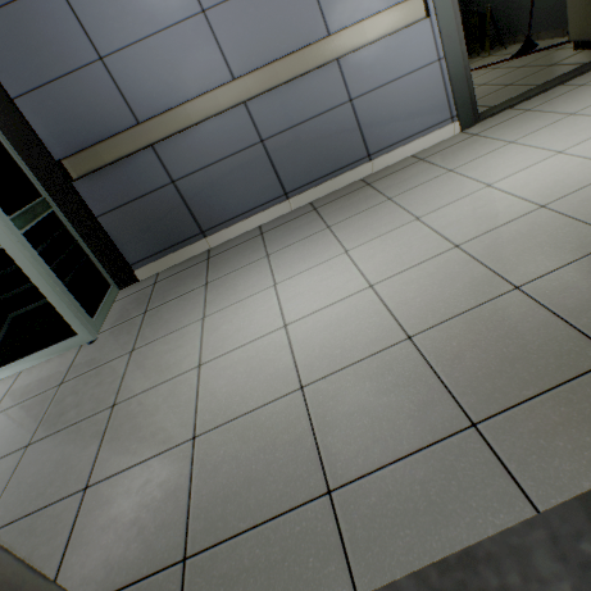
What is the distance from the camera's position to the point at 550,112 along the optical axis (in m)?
3.12

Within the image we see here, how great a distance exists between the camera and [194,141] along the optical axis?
332 cm

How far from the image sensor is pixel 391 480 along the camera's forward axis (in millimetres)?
1254

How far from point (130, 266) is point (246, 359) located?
2.11 m

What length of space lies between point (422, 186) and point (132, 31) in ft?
7.74

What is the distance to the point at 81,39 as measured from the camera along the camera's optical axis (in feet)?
9.51

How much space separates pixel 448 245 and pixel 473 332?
0.72 m

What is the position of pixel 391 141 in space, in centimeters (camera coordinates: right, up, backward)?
(86, 137, -355)

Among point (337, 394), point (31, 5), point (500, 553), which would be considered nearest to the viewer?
point (500, 553)

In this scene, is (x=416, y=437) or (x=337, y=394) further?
(x=337, y=394)

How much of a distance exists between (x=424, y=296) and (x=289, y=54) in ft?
7.50

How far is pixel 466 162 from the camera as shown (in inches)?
118

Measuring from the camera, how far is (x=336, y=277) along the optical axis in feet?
7.81

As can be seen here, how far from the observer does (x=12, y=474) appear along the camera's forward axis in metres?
2.11

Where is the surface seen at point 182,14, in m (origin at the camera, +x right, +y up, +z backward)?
(-0.81, 2.02, -2.91)

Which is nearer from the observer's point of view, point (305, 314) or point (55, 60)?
point (305, 314)

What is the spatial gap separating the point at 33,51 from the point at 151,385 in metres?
2.51

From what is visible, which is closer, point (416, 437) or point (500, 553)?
point (500, 553)

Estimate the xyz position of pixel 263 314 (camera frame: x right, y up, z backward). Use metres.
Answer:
(-0.18, -0.11, -2.37)

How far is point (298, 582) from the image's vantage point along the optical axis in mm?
1137

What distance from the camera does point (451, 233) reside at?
2248mm

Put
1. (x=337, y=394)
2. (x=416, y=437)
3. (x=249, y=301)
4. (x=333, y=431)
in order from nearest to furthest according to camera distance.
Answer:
(x=416, y=437)
(x=333, y=431)
(x=337, y=394)
(x=249, y=301)

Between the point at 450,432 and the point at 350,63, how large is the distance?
118 inches
